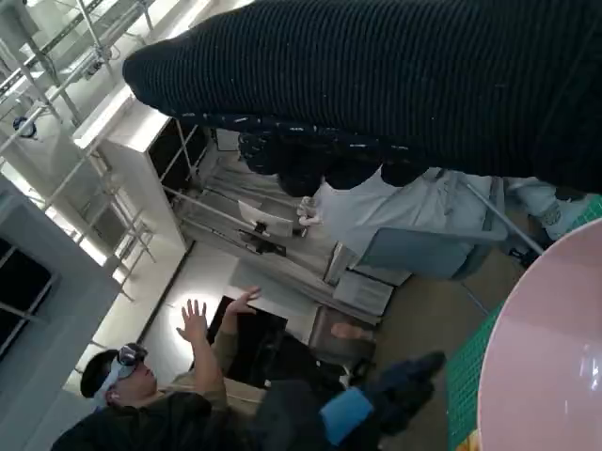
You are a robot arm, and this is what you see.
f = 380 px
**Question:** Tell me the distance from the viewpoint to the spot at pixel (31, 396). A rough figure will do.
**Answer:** 2.8 meters.

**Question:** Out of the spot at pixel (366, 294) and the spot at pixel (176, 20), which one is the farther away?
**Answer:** The spot at pixel (366, 294).

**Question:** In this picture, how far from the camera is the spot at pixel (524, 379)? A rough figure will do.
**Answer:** 0.3 meters.

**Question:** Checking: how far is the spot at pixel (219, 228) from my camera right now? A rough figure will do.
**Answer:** 4.4 meters.

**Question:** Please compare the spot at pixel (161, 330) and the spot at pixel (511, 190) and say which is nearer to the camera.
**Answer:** The spot at pixel (511, 190).

